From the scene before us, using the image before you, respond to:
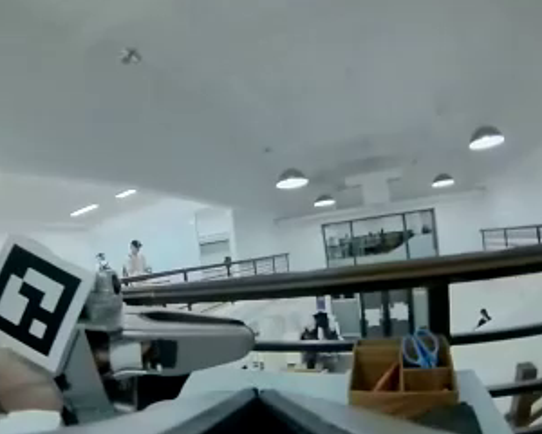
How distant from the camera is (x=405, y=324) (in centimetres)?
748.0

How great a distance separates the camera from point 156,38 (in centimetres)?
263.8

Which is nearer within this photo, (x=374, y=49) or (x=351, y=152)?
(x=374, y=49)

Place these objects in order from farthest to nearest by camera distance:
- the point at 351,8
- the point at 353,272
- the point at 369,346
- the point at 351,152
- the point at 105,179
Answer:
1. the point at 351,152
2. the point at 105,179
3. the point at 351,8
4. the point at 353,272
5. the point at 369,346

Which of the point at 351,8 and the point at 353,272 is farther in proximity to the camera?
the point at 351,8

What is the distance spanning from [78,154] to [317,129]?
3.791 meters

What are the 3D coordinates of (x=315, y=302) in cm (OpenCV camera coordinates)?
(141.9, 269.7, 829.1)

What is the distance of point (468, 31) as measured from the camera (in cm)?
273.5

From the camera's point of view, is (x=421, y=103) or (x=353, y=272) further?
(x=421, y=103)

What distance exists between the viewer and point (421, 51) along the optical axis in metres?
3.178

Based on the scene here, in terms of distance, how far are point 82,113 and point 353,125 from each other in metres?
4.246

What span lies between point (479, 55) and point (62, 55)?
518.5cm

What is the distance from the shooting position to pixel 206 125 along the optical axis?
4304 mm

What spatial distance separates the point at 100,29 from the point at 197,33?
3.361 feet

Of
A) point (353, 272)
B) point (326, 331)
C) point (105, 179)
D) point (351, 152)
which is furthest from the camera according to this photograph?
point (326, 331)

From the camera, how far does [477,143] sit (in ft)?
11.204

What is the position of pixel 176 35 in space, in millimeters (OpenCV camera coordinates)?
(-1006, -2008, 2664)

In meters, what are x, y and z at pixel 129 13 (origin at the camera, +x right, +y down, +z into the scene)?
(-1.370, -2.066, 2.253)

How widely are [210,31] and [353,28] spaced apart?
1622 mm

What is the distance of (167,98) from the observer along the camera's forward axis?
11.618 feet

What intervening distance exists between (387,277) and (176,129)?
4.050m

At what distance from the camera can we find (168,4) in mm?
2292

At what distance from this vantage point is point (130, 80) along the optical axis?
3.071m
